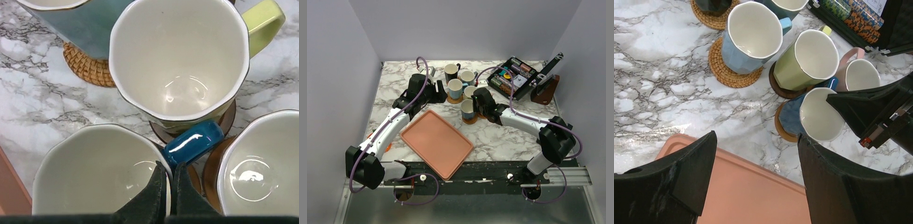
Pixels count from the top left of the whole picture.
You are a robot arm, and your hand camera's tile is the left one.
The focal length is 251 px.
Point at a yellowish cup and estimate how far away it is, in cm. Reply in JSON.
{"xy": [178, 56], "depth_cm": 18.4}
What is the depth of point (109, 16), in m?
0.17
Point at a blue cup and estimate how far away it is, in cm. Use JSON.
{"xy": [96, 173], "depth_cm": 16.9}
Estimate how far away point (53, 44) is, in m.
0.28
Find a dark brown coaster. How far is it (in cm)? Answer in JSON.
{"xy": [228, 122], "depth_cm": 24.9}
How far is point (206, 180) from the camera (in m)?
0.24
